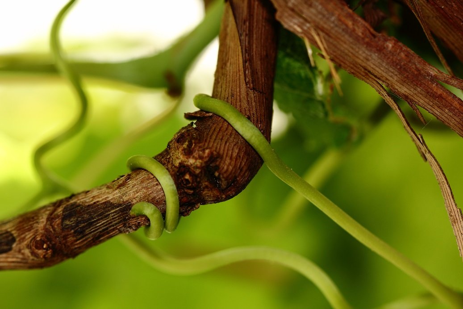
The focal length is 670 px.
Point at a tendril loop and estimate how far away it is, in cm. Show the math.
Pixel: (151, 207)
Opposite edges: (146, 156), (162, 232)
Apparent span = √((162 − 146)² + (232 − 156)²) = 78 px
True span ≈ 1.4 cm
Distance from the camera = focal length × true span ÷ apparent span = 670 × 1.4 ÷ 78 = 12.0 cm
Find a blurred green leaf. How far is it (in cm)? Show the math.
Pixel: (306, 95)
Opposite edges: (280, 34), (329, 145)
Apparent span = √((329 − 280)² + (145 − 34)²) = 121 px
True span ≈ 3.1 cm
Distance from the camera = focal length × true span ÷ apparent span = 670 × 3.1 ÷ 121 = 17.2 cm
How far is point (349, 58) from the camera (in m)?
0.120
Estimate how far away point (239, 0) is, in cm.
13.1
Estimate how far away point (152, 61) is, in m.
0.169
